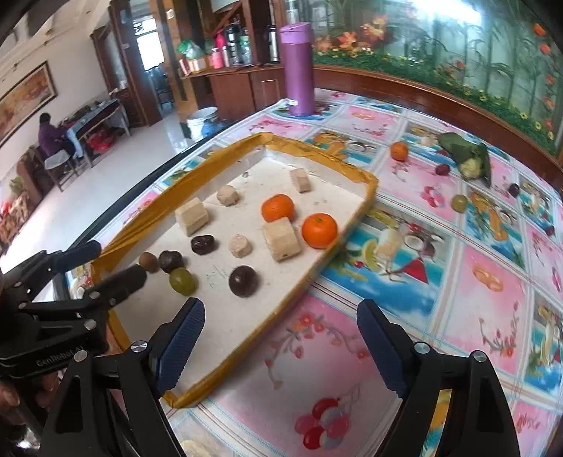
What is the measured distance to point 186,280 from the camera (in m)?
0.193

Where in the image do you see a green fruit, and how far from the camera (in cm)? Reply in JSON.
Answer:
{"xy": [459, 203], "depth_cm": 23.1}

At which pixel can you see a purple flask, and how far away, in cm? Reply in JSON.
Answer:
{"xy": [299, 69], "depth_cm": 38.4}

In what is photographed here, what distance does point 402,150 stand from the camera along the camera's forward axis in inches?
12.00

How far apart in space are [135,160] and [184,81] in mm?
1152

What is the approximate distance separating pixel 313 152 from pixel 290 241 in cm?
14.1

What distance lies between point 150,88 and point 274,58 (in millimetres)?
2718

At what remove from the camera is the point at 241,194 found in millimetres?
288

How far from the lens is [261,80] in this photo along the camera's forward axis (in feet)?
4.094

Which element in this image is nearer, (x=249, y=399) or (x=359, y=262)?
(x=249, y=399)

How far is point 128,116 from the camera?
292.5 cm

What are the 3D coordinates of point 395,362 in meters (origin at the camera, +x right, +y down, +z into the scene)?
(0.043, 0.049, 0.066)

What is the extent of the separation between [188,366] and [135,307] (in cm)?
9.2

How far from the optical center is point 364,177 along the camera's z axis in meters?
0.243

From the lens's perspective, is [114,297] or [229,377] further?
[229,377]

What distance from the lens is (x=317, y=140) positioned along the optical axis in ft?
1.232

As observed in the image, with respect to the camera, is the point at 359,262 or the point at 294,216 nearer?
the point at 359,262

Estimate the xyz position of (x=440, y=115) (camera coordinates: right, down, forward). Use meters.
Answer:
(0.814, -0.595, 0.845)

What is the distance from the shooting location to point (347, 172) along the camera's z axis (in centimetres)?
25.9
